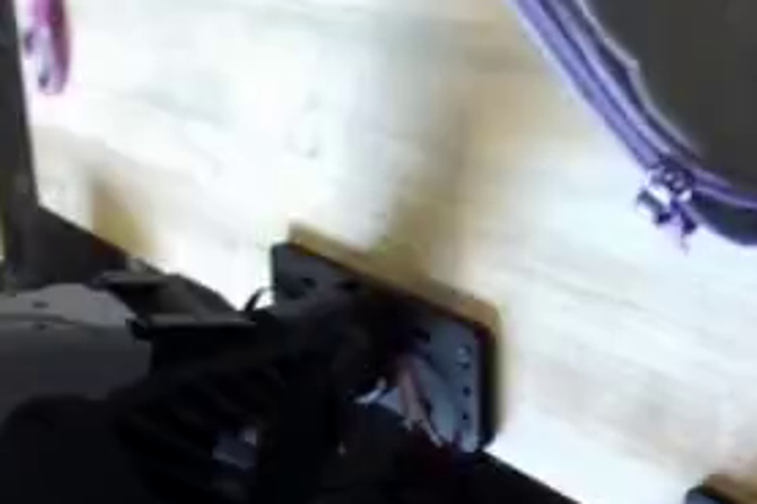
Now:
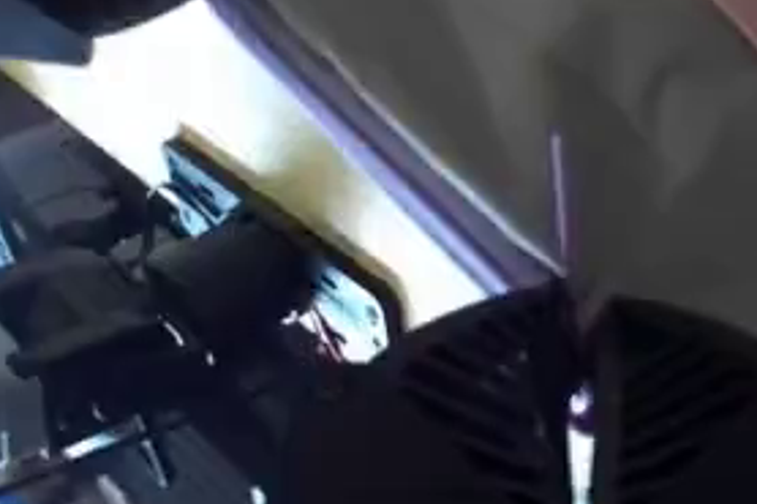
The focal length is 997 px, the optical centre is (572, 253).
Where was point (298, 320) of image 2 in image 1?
[379, 399]
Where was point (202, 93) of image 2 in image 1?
[323, 179]
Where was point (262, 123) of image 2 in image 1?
[379, 187]
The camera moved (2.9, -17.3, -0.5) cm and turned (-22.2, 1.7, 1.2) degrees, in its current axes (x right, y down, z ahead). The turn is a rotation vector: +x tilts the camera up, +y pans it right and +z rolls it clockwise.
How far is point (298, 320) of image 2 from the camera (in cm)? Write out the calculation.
Same point in image 1: (379, 399)
Lens distortion: small
Without the rotation = (379, 399) rotated by (22.2, -1.7, -1.2) degrees = (343, 11)
Parallax in y = 11 - 320 = -309 px
Pixels from centre = 11 - 253 = -242 px
Depth = (focal length × move down - pixels from centre × move ahead) / parallax = (997 × (-17.3) - (-242) × (-0.5)) / (-309) = (-17248.1 - 121) / (-309) = -17369.1 / (-309) = 56.2 cm
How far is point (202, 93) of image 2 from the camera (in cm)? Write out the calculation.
Same point in image 1: (323, 179)
Lens distortion: small
Without the rotation = (323, 179) rotated by (22.2, -1.7, -1.2) degrees = (255, -239)
Parallax in y = -239 - 93 = -332 px
Pixels from centre = -239 - 253 = -492 px
Depth = (focal length × move down - pixels from centre × move ahead) / parallax = (997 × (-17.3) - (-492) × (-0.5)) / (-332) = (-17248.1 - 246) / (-332) = -17494.1 / (-332) = 52.7 cm
